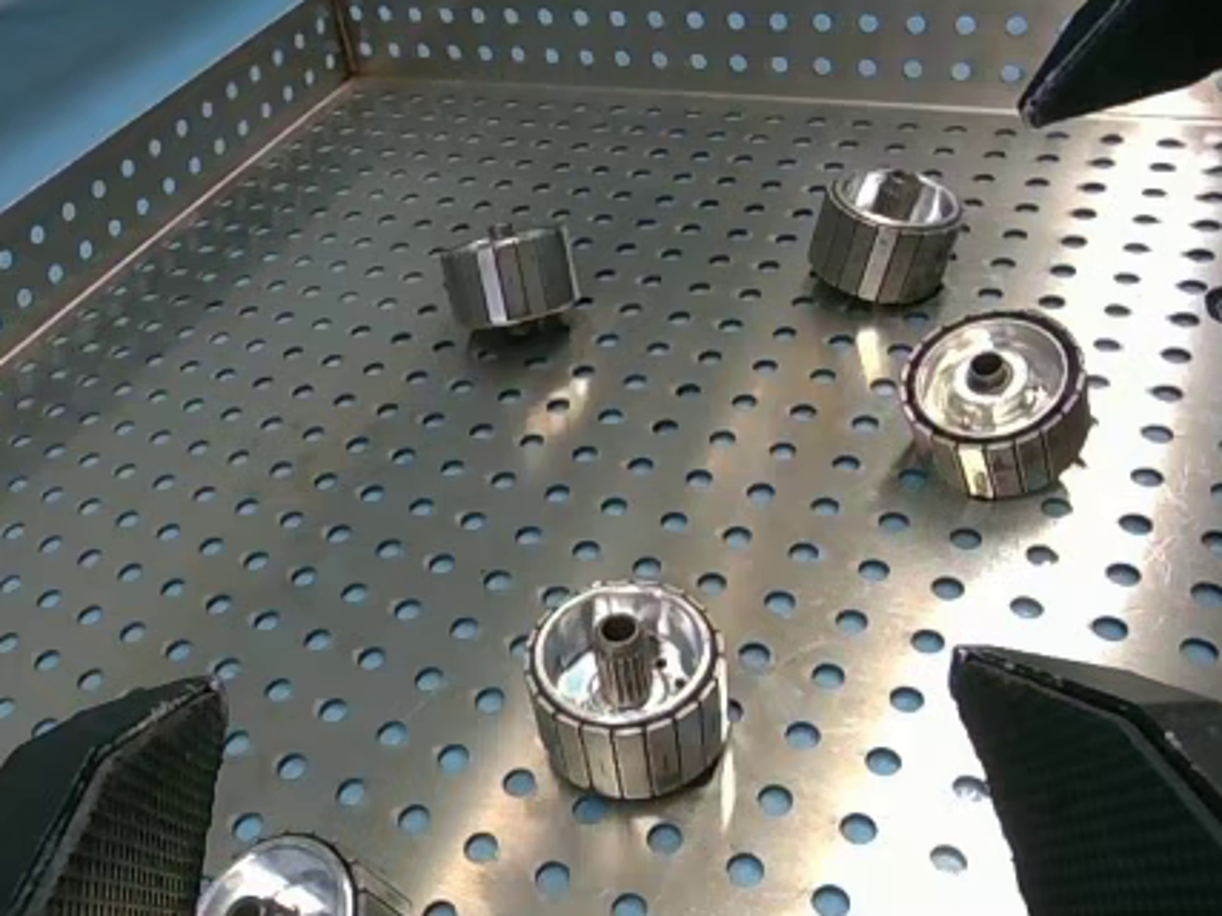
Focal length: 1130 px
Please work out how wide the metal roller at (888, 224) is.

Somewhere near 3.4 cm.

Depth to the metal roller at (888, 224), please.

Maybe 28.5 cm.

